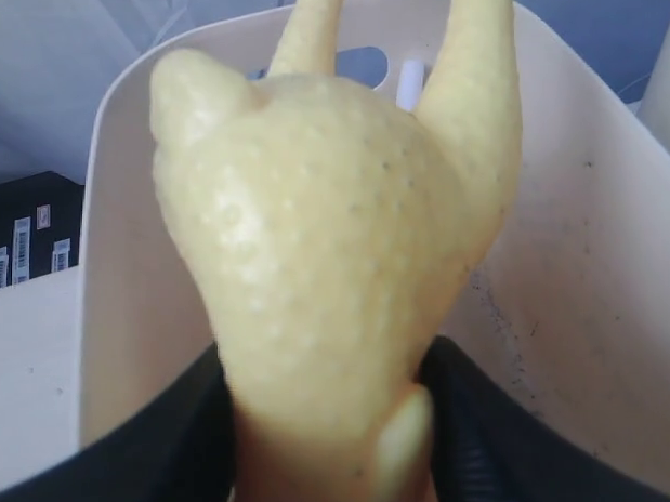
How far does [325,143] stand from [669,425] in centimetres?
16.8

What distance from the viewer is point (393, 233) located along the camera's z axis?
0.081 m

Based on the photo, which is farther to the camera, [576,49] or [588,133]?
[576,49]

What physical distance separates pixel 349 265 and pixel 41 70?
1.352ft

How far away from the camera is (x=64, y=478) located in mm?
65

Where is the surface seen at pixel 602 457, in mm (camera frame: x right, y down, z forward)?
(110, 84, 226)

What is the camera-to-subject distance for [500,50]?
0.104 m

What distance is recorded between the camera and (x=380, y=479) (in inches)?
3.42

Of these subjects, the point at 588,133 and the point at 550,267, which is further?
the point at 550,267

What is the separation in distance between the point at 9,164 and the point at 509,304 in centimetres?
59.2

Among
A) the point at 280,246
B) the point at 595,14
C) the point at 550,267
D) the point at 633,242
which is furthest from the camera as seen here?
the point at 595,14

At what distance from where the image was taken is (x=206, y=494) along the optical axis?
0.089m

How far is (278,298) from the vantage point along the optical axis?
3.07 inches

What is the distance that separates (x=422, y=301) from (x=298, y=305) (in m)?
0.022

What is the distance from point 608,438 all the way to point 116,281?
0.196 metres

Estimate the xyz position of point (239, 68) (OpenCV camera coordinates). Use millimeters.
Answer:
(-44, -85, 245)

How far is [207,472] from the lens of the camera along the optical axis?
0.089 m

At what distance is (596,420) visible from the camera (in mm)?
226

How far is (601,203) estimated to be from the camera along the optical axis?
0.638ft

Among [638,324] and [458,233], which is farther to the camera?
[638,324]

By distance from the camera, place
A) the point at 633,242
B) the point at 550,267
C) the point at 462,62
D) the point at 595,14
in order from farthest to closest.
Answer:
1. the point at 595,14
2. the point at 550,267
3. the point at 633,242
4. the point at 462,62

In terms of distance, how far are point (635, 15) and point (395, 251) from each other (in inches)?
20.71

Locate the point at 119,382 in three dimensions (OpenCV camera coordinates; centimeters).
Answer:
(-5.9, 3.6, 14.9)
